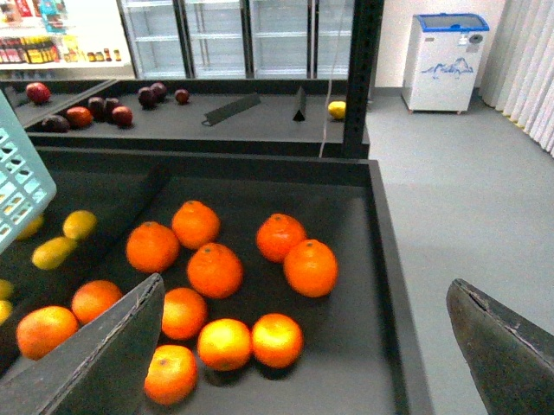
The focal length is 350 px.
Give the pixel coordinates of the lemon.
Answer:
(80, 223)

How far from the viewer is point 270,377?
484mm

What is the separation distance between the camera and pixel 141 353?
86 millimetres

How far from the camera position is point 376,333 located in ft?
1.779

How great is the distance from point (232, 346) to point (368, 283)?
284mm

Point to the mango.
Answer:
(54, 252)

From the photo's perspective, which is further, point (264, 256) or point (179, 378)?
point (264, 256)

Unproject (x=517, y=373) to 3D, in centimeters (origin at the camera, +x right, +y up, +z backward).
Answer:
(5.2, -3.6, -7.5)

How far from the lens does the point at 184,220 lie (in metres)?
0.687

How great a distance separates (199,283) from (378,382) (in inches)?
12.29

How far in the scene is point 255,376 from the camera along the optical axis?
0.483 meters

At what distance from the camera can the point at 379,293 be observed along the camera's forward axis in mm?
609

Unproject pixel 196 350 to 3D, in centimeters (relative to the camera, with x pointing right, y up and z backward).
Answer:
(-12.3, -21.2, -52.4)

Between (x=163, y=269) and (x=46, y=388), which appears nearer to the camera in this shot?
(x=46, y=388)

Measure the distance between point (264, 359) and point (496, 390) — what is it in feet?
1.424

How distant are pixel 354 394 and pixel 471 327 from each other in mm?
438

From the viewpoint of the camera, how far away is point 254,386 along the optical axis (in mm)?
472

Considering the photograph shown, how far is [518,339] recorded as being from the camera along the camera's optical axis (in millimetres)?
74

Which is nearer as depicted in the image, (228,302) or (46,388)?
(46,388)
